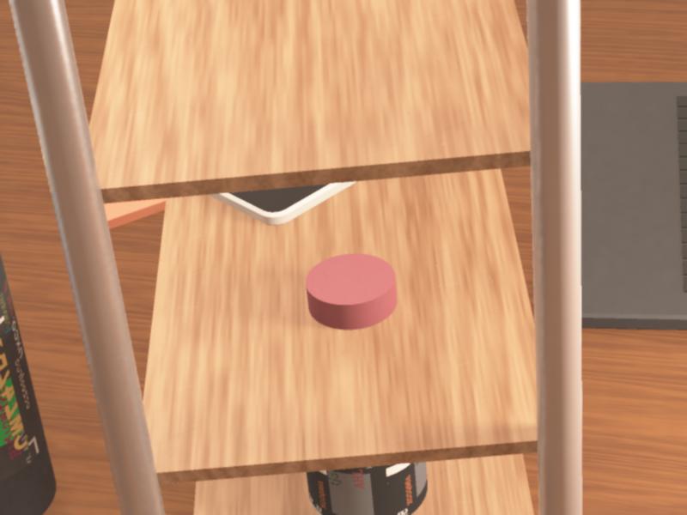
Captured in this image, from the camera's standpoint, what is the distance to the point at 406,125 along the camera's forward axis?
0.666 m

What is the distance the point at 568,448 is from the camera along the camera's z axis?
71.4 centimetres

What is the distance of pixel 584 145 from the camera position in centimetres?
121.7

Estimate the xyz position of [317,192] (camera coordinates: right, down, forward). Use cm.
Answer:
(-1.5, -3.6, 90.1)

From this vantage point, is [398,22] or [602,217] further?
[602,217]

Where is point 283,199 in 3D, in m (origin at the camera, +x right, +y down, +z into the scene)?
(-0.033, -0.032, 0.897)

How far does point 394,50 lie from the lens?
72.4 cm

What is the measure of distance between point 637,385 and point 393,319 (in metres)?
0.248

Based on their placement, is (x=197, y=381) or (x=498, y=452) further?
(x=197, y=381)

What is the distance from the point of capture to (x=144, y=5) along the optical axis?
786 millimetres

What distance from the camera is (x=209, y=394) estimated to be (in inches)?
30.37

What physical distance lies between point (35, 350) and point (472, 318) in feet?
1.267

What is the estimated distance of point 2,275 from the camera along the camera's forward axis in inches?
34.34

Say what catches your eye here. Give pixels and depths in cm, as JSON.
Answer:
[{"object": "cap", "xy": [351, 291], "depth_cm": 80.5}]

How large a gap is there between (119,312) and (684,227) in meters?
0.550

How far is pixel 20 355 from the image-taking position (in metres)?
0.899

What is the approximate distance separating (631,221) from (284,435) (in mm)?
458

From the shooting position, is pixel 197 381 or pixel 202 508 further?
pixel 202 508
